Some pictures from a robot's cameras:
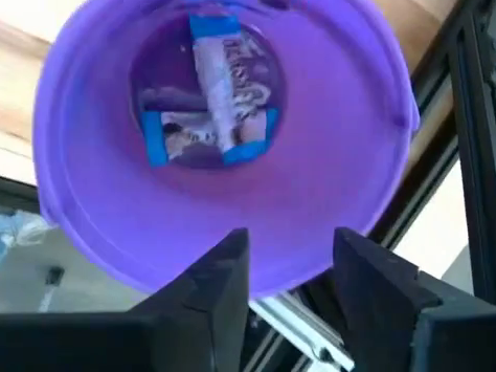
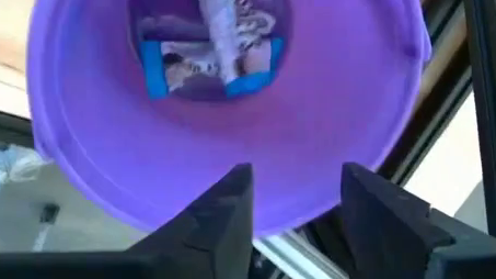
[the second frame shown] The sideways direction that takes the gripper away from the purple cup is left.
